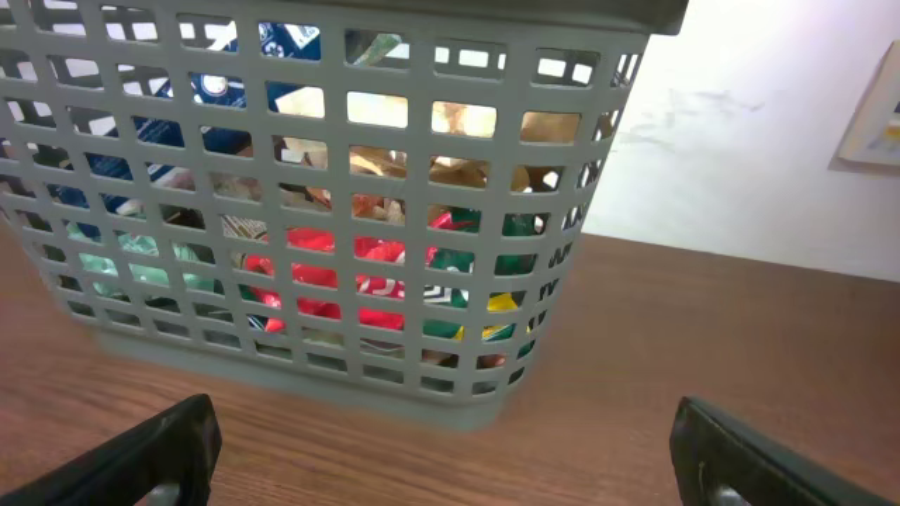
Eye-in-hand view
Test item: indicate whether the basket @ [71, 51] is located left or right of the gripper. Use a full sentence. In the photo, the basket @ [71, 51] is found to the left of the gripper.
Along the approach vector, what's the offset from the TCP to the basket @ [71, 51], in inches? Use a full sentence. In the gripper's forward direction, the gap from the tips to the basket @ [71, 51] measures 5.3 inches.
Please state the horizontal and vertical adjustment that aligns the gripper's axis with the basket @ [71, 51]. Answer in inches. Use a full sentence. It's 6.2 inches to the left and 2.7 inches up in the gripper's frame.
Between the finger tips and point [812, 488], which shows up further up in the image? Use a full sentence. In the image, the finger tips appear further up.
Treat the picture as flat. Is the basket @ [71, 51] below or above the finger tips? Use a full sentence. The basket @ [71, 51] appears above the finger tips in the picture.
